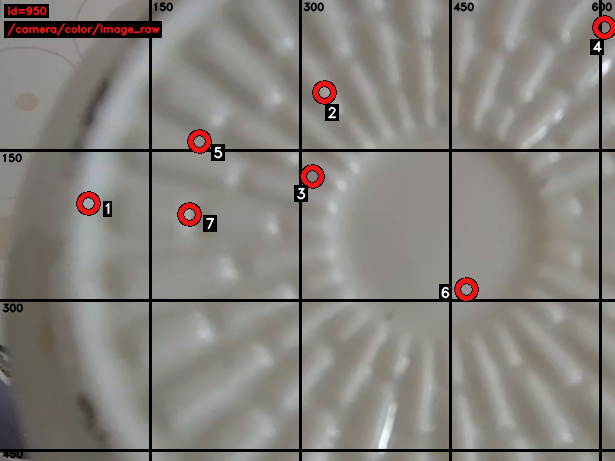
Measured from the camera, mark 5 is 2.9 inches away.
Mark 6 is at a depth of 2.6 inches.
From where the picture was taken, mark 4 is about 2.7 inches away.
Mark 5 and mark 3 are 0.5 inches apart.
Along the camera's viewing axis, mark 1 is 2.9 inches out.
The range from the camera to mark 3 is 2.9 inches.
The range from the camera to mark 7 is 2.8 inches.
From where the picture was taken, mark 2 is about 3.0 inches away.
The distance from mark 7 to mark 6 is 1.2 inches.
